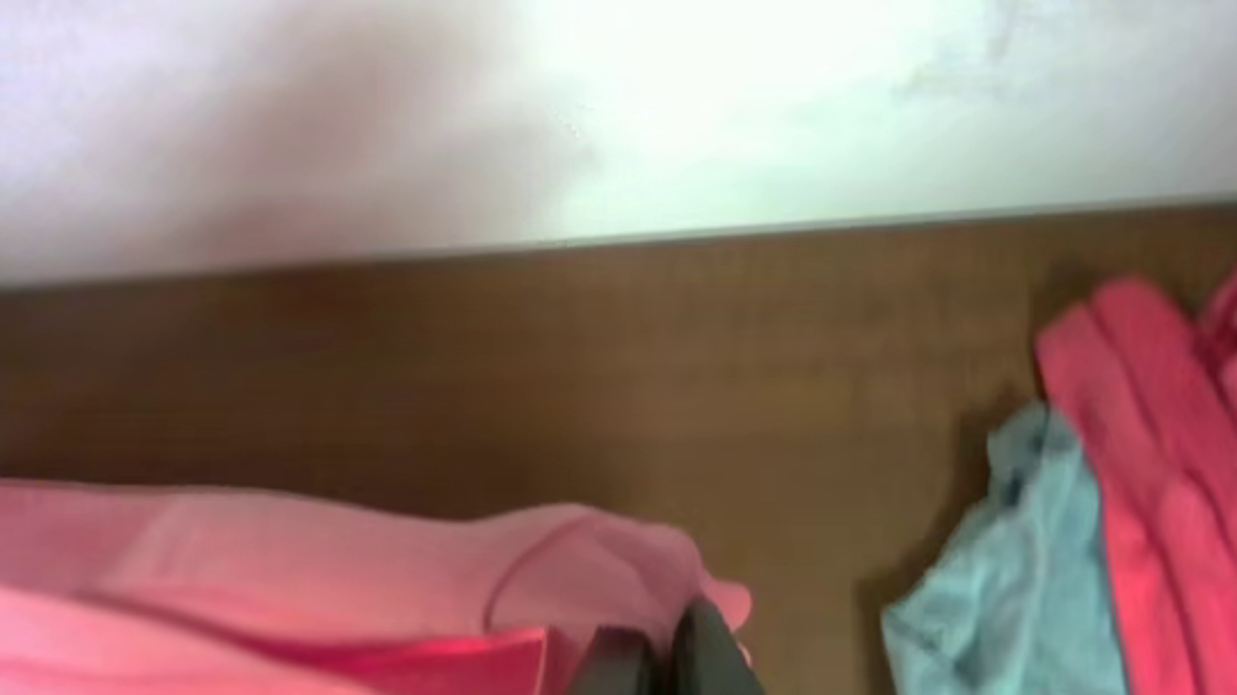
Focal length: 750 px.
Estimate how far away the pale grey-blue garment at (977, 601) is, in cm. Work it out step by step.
Real size ≈ 12.7 cm
Endpoints: (885, 613), (1108, 586)
Size in the image = sqrt((1108 - 885)^2 + (613 - 586)^2) = 225 px
Distance = focal length * real size / size in the image = 750 * 12.7 / 225 = 42.3 cm
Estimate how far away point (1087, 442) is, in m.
0.430
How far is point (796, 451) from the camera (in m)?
0.476
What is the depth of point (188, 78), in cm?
40.1
